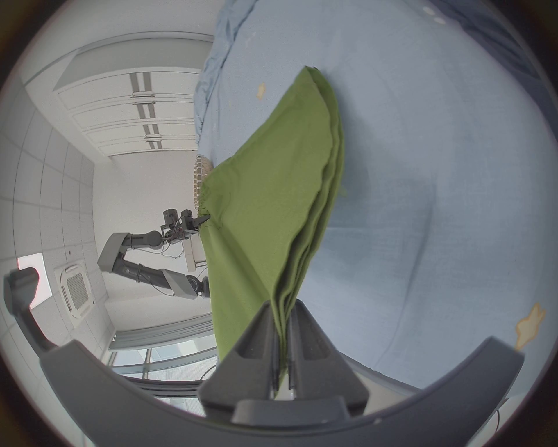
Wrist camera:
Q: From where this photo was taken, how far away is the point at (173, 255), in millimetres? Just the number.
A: 2996
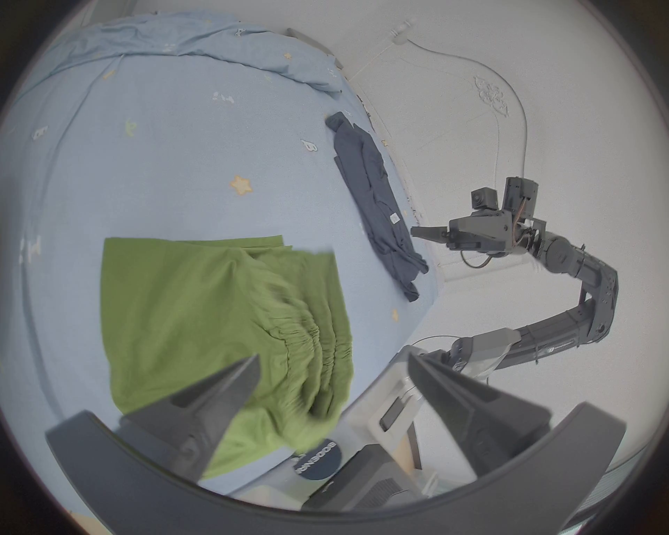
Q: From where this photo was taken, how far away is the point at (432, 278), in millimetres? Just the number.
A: 688
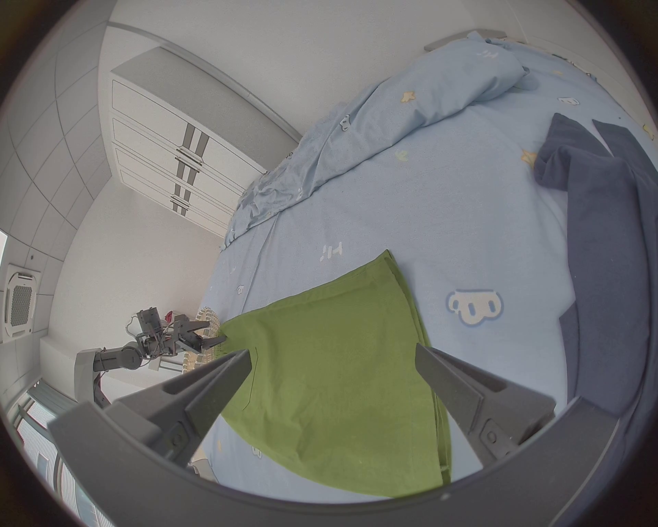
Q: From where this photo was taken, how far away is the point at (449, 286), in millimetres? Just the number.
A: 159
